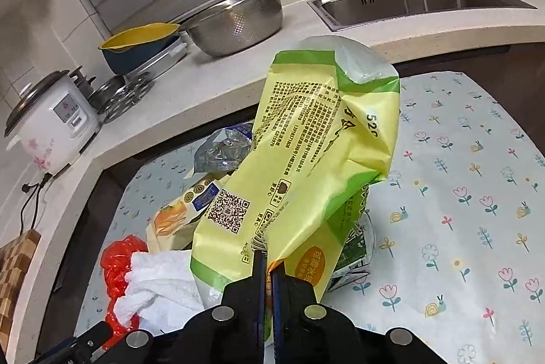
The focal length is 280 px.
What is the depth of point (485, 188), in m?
0.214
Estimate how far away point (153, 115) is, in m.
0.515
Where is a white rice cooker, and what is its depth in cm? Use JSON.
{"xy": [54, 120], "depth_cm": 49.8}
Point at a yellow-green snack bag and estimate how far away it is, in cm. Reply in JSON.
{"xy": [324, 132], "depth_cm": 13.6}
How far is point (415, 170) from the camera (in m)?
0.267
